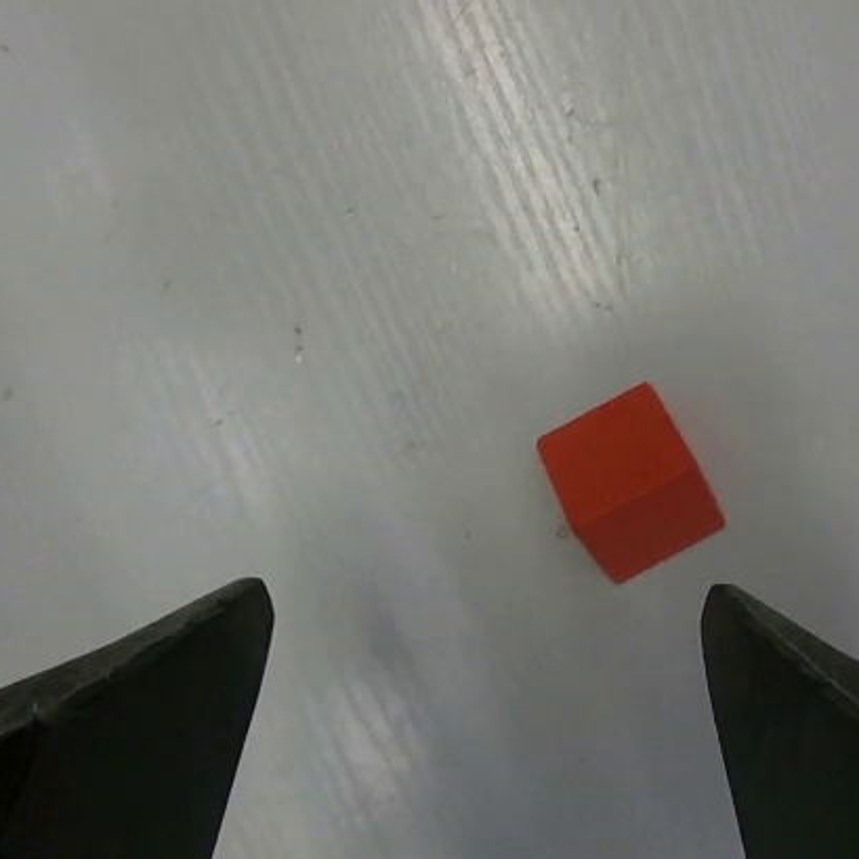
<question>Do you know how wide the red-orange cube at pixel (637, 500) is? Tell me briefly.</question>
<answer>It's about 2.9 centimetres across.</answer>
